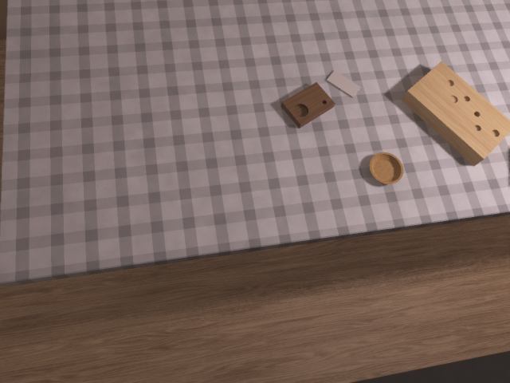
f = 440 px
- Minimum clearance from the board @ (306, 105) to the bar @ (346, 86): 28 mm
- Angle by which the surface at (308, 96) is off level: 0°
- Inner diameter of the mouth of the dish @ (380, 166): 56 mm
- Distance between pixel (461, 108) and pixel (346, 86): 226 mm
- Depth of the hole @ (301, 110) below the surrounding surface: 8 mm
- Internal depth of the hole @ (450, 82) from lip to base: 5 mm
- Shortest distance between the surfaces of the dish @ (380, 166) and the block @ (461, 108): 114 mm
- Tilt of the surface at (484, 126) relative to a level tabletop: 1°
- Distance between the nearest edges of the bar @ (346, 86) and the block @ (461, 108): 84 mm
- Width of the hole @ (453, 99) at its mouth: 17 mm
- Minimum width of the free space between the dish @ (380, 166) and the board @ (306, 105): 125 mm
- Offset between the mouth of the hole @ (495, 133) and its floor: 6 mm
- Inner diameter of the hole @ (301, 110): 29 mm
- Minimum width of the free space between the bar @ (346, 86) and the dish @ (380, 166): 130 mm
